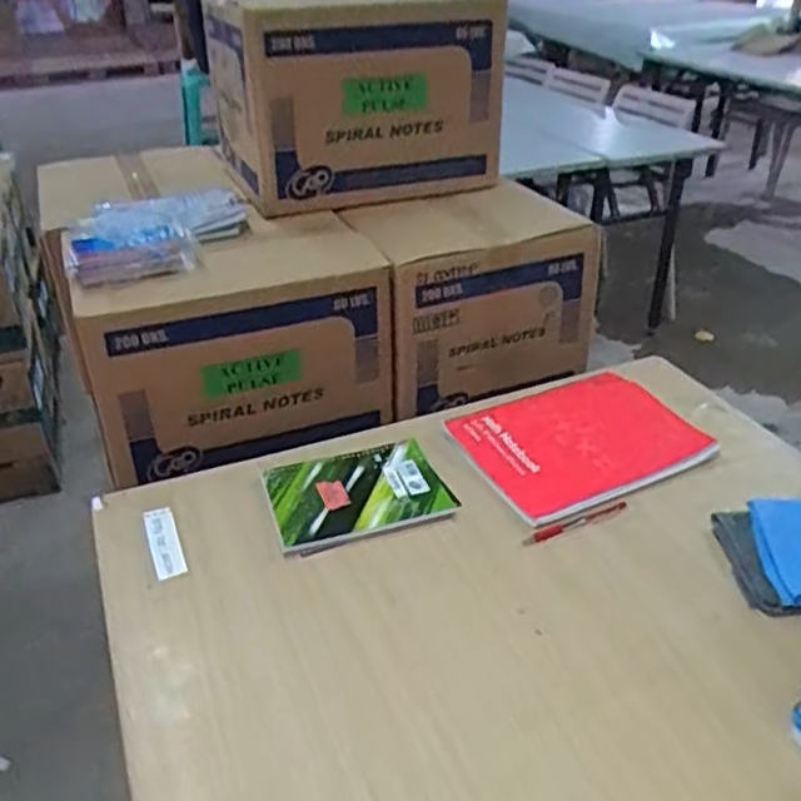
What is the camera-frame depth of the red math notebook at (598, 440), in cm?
100.5
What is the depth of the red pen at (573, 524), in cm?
87.8
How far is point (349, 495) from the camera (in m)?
0.921
